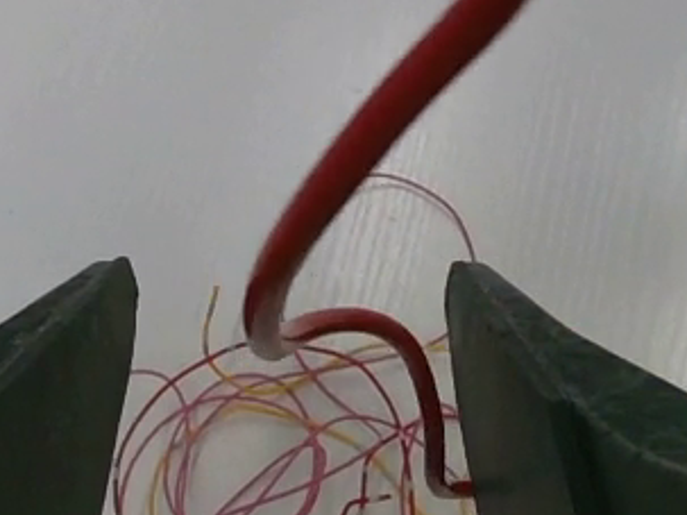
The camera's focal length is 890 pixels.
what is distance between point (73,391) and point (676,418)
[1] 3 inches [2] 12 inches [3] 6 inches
[1]

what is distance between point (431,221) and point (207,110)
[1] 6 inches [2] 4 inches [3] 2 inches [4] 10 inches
[2]

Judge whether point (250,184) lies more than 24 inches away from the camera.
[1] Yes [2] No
[2]

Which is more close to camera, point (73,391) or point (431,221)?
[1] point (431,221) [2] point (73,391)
[2]

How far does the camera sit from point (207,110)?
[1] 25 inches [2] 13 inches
[2]

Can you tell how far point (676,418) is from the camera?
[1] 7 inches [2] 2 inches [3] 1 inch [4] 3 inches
[4]

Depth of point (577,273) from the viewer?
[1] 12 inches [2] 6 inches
[1]

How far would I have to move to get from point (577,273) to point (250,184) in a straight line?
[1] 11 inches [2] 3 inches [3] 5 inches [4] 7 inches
[3]

